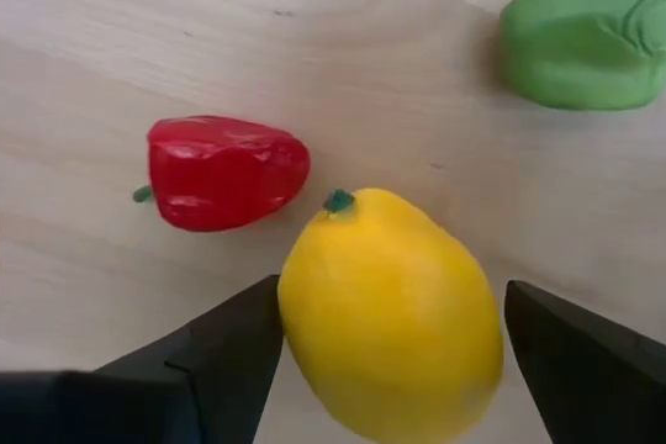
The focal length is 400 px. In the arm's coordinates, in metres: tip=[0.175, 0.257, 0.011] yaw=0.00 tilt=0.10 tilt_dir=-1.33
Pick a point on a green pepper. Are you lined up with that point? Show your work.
Green pepper: at (596, 53)
Spot straight below the gripper: (402, 291)
Gap right in the picture ≈ 0.036 m
Gap up in the picture ≈ 0.061 m
Picture right, in the arm's axes = (cos(yaw), sin(yaw)) = (cos(0.00), sin(0.00)) = (1.000, 0.000)
Picture up, in the arm's axes = (-sin(yaw), cos(yaw)) = (0.000, 1.000)
Move = gap right * picture right + gap up * picture up = 0.036 * (1.000, 0.000) + 0.061 * (0.000, 1.000) = (0.036, 0.061) m
Target = tip + move = (0.175, 0.257) + (0.036, 0.061) = (0.211, 0.318) m
Distance to move = sqrt(0.036^2 + 0.061^2) = 0.071 m
Lined up (within 0.02 m)? 0.071 >= 0.02, so no
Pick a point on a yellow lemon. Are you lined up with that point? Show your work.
Yellow lemon: at (386, 333)
Spot straight below the gripper: (402, 291)
Gap right in the picture ≈ -0.007 m
Gap up in the picture ≈ 0.013 m (as if seen from straight overhead; perspective puts the point's pixel below the landing spot)
Picture right, in the arm's axes = (cos(yaw), sin(yaw)) = (cos(0.00), sin(0.00)) = (1.000, 0.000)
Picture up, in the arm's axes = (-sin(yaw), cos(yaw)) = (0.000, 1.000)
Move = gap right * picture right + gap up * picture up = -0.007 * (1.000, 0.000) + 0.013 * (0.000, 1.000) = (-0.007, 0.013) m
Target = tip + move = (0.175, 0.257) + (-0.007, 0.013) = (0.168, 0.270) m
Distance to move = sqrt((-0.007)^2 + 0.013^2) = 0.015 m
Lined up (within 0.02 m)? 0.015 < 0.02, so yes
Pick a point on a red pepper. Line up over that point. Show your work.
Red pepper: at (220, 170)
Spot straight below the gripper: (402, 291)
Gap right in the picture ≈ -0.041 m
Gap up in the picture ≈ 0.037 m
Picture right, in the arm's axes = (cos(yaw), sin(yaw)) = (cos(0.00), sin(0.00)) = (1.000, 0.000)
Picture up, in the arm's axes = (-sin(yaw), cos(yaw)) = (0.000, 1.000)
Move = gap right * picture right + gap up * picture up = -0.041 * (1.000, 0.000) + 0.037 * (0.000, 1.000) = (-0.041, 0.037) m
Target = tip + move = (0.175, 0.257) + (-0.041, 0.037) = (0.134, 0.294) m
Distance to move = sqrt((-0.041)^2 + 0.037^2) = 0.055 m
Already lined up (within 0.02 m)? 0.055 >= 0.02, so no
